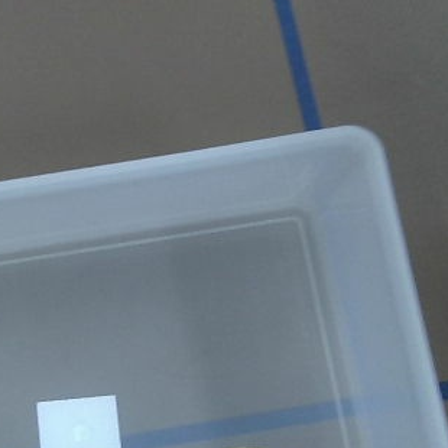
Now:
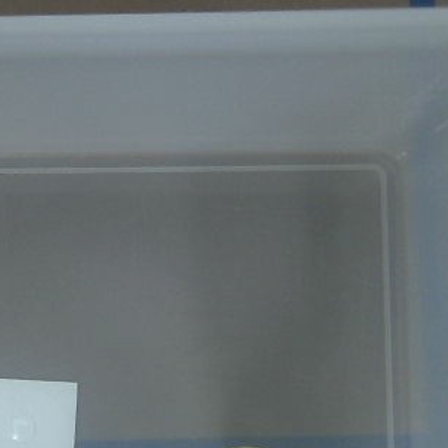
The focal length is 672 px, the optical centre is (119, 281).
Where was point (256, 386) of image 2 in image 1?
[240, 378]
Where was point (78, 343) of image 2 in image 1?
[112, 366]
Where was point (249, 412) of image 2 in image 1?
[238, 397]
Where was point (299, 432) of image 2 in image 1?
[275, 406]
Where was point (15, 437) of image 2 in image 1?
[78, 439]
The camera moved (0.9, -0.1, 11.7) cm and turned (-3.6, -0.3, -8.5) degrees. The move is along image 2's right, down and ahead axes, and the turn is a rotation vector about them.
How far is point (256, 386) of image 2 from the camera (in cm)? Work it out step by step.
In image 1: (240, 378)
Lens distortion: small
With the camera's turn undone = (240, 378) rotated by (3.6, 0.3, 8.5) degrees = (230, 352)
Parallax in y = 352 - 386 = -34 px
Pixels from centre = 352 - 281 = 71 px
Depth = (focal length * move down - pixels from centre * move ahead) / parallax = (672 * (-0.1) - 71 * 11.7) / (-34) = (-67.2 - 830.7) / (-34) = -897.9 / (-34) = 26.4 cm
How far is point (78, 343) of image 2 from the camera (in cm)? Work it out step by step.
In image 1: (112, 366)
Lens distortion: small
With the camera's turn undone = (112, 366) rotated by (3.6, 0.3, 8.5) degrees = (106, 322)
Parallax in x = 106 - 78 = 28 px
Pixels from centre = 106 - 119 = -13 px
Depth = (focal length * move right - pixels from centre * move ahead) / parallax = (672 * 0.9 - (-13) * 11.7) / 28 = (604.8 - (-152.1)) / 28 = 756.9 / 28 = 27.0 cm
